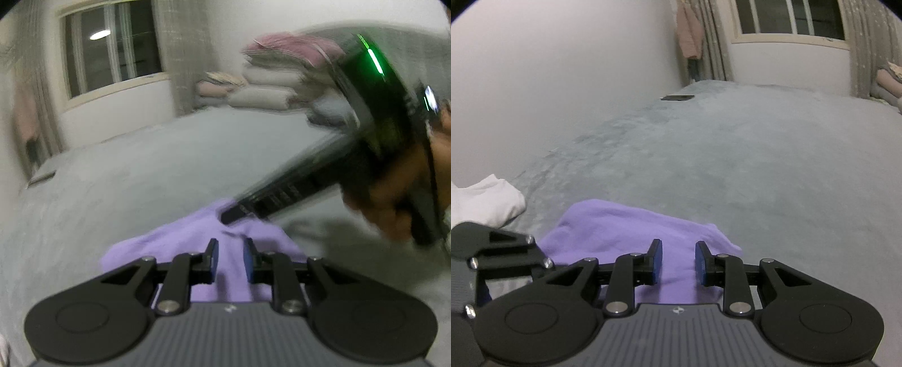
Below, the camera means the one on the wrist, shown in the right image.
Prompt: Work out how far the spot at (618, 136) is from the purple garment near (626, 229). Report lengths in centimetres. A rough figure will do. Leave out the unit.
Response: 48

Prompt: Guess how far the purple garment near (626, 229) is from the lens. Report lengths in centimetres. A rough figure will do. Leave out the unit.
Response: 17

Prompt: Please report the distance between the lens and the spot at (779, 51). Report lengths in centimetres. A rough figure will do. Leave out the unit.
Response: 171

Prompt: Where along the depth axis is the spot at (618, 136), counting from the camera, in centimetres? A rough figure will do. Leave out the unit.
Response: 59

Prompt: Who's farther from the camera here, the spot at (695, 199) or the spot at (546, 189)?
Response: spot at (546, 189)

